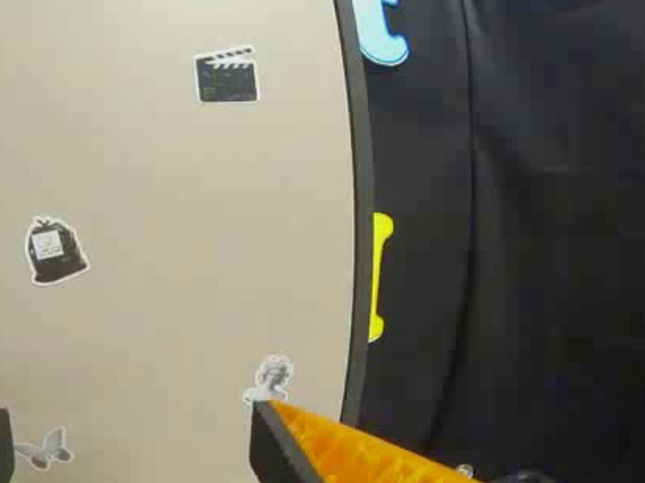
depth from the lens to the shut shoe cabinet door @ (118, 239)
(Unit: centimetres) roughly 31.9 centimetres
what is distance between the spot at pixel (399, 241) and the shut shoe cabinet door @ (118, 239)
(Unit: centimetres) roughly 81.3 centimetres
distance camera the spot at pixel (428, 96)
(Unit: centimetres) roughly 106.8 centimetres
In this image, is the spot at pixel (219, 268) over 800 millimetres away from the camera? no
